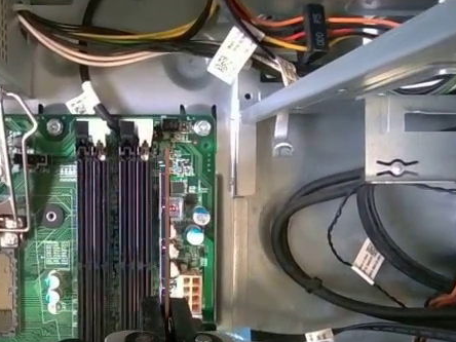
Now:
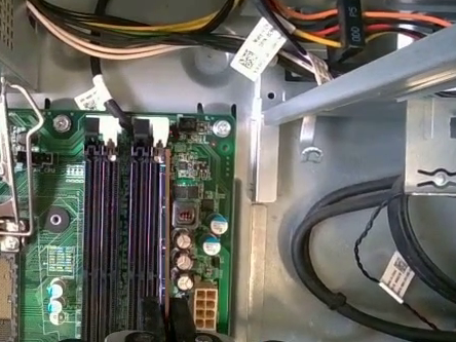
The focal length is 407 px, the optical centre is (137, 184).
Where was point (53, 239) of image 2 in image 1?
[50, 235]
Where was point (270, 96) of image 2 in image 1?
[247, 96]
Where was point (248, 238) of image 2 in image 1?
[230, 229]
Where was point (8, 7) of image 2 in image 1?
[2, 23]
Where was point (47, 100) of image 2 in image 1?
[40, 105]
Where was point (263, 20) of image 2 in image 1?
[234, 28]
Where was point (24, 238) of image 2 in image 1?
[22, 234]
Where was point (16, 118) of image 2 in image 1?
[12, 123]
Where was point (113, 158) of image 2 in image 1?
[102, 158]
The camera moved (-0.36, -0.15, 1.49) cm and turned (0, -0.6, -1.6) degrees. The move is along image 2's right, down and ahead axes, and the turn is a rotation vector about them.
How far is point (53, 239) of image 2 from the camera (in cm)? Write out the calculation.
In image 1: (50, 235)
Lens distortion: small
With the camera's turn undone = (50, 235) rotated by (0, 0.6, 1.6) degrees = (53, 233)
Parallax in y = 233 - 239 = -6 px, too small to triangulate
Depth by eye ≈ 18.4 cm
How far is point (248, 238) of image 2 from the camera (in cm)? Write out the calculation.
In image 1: (230, 229)
Lens distortion: small
With the camera's turn undone = (230, 229) rotated by (0, 0.6, 1.6) degrees = (233, 232)
Parallax in x = 233 - 248 = -15 px
Pixels from centre = 233 - 137 = 96 px
Depth = (focal length * move right - pixels from centre * move ahead) / parallax = (407 * (-0.36) - 96 * 1.49) / (-15) = (-146.52 - 143.04) / (-15) = -289.56 / (-15) = 19.3 cm
